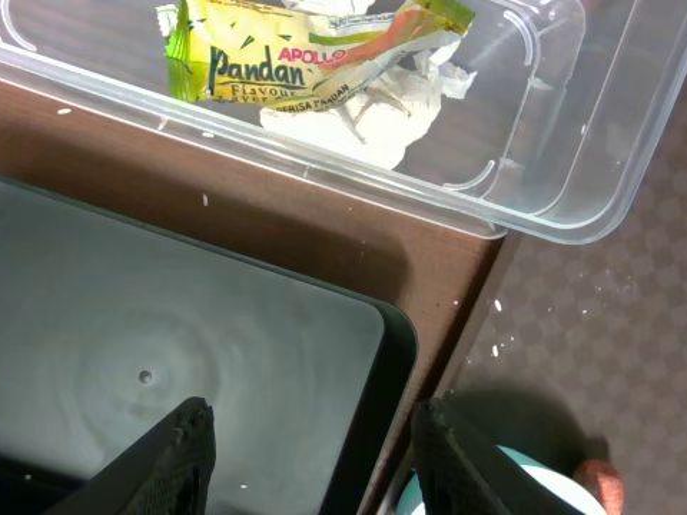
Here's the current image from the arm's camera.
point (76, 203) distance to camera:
9.4 inches.
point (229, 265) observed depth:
10.4 inches.
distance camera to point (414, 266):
10.8 inches.
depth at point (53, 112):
9.9 inches.
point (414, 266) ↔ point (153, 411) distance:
6.9 inches.
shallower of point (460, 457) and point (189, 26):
Point (460, 457).
